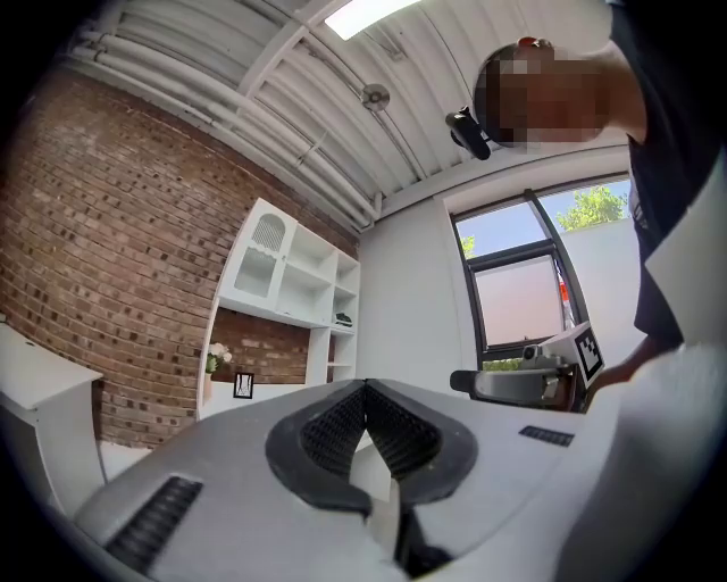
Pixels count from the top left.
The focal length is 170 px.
is the camera less than 80 centimetres away from point (507,283)
True or false?
=> false
What's the range from the camera to point (402,208) in cm? Tell me briefly.
=> Judging by eye, point (402,208) is 215 centimetres from the camera.
Determine whether point (218,334) is positioned farther from the camera than point (292,192). True or false?
=> false
